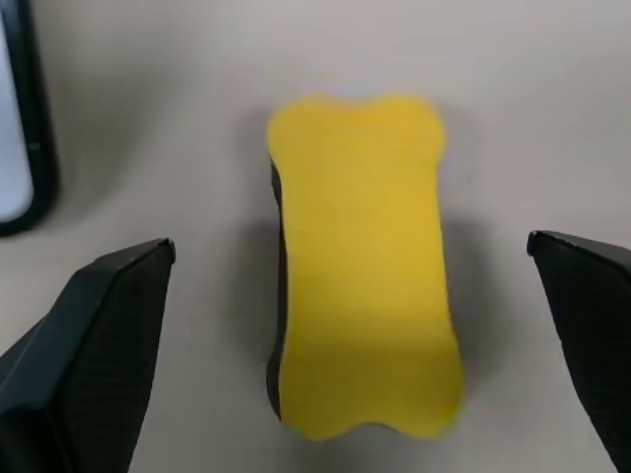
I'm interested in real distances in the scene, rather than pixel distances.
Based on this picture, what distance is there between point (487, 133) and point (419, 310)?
0.046m

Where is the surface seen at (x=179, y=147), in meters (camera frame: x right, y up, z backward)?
(-0.029, 0.019, -0.115)

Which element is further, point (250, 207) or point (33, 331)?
point (250, 207)

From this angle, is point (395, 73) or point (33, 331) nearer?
point (33, 331)

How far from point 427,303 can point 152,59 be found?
0.075 m

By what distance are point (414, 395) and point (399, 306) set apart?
1.7cm

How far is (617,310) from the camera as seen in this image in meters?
0.079

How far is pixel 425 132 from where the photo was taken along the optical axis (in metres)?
0.106

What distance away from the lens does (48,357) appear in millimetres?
63

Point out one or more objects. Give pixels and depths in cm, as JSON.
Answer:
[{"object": "yellow eraser", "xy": [361, 291], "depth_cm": 10.2}]

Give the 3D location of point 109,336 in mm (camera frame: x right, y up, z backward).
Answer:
(-27, -13, -71)

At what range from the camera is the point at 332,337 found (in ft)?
0.331

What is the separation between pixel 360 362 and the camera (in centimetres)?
10.1

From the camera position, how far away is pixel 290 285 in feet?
0.338

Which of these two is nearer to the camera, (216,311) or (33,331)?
(33,331)

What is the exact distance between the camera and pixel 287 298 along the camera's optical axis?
102 mm

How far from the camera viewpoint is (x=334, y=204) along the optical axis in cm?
10.2
